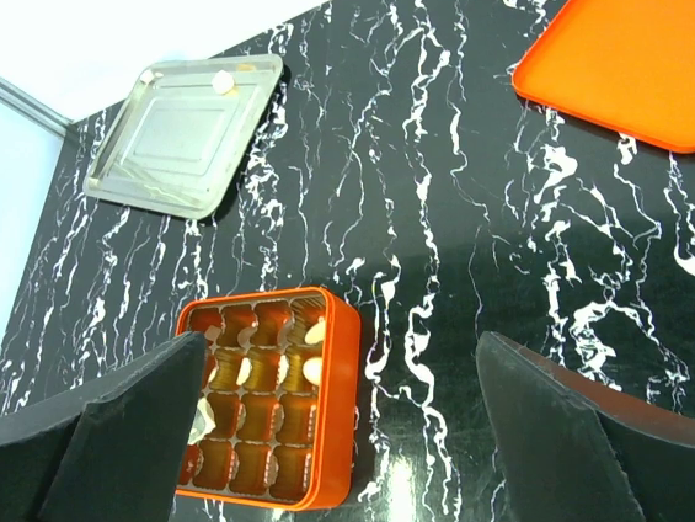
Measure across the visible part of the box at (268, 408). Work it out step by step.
Real span ≈ 18.6 cm
Opposite edges: (268, 292), (268, 507)
Span in the image = 507 - 292 = 215 px
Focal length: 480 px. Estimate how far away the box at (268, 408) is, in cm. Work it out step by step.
Depth = focal length * real span / span in the image = 480 * 18.6 / 215 = 41.5 cm
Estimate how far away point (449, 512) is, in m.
0.37
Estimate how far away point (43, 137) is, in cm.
93.5
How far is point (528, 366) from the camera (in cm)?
11.1
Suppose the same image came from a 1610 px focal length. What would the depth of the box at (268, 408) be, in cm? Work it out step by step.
Depth = focal length * real span / span in the image = 1610 * 18.6 / 215 = 139.3 cm
